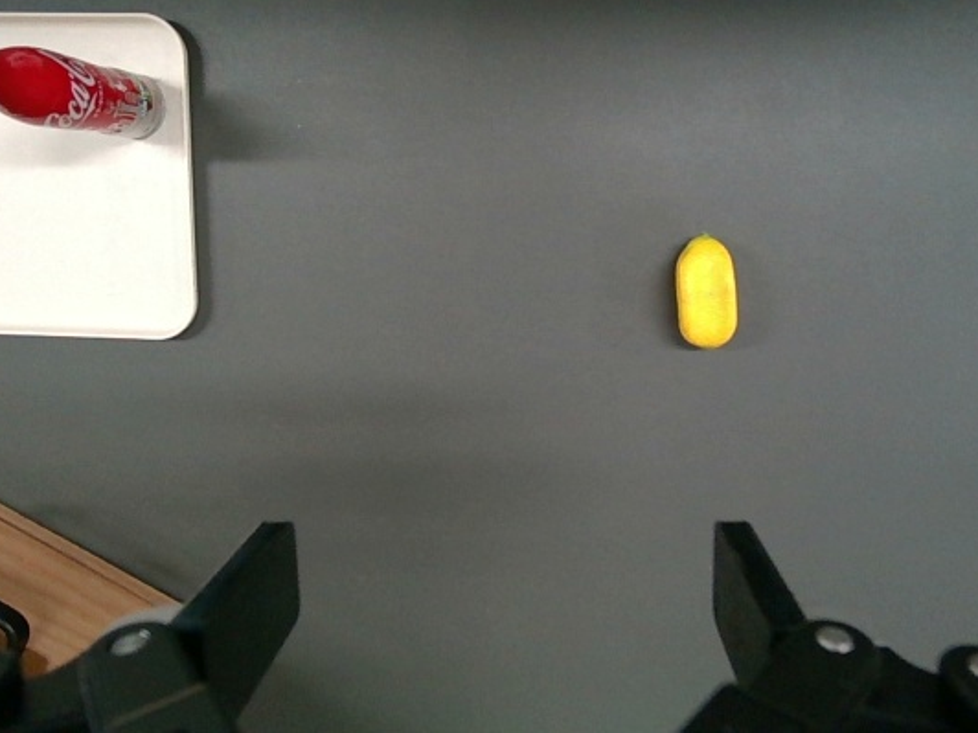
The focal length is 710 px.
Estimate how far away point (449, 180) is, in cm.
57.2
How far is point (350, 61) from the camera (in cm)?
56.4
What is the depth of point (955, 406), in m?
0.576
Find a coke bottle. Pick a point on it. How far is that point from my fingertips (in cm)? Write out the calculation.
Where the fingertips would meet: pixel (497, 536), depth ≈ 15.5 cm
Coke bottle: pixel (45, 89), depth ≈ 46.1 cm
Forward = object depth - fingertip depth = 46.1 - 15.5 = 30.6 cm
Right of the fingertips ≈ -31.7 cm
Down from the fingertips ≈ -18.8 cm
Total distance = √(forward² + right² + down²) = √(30.6² + (-31.7)² + (-18.8)²) = 47.9 cm
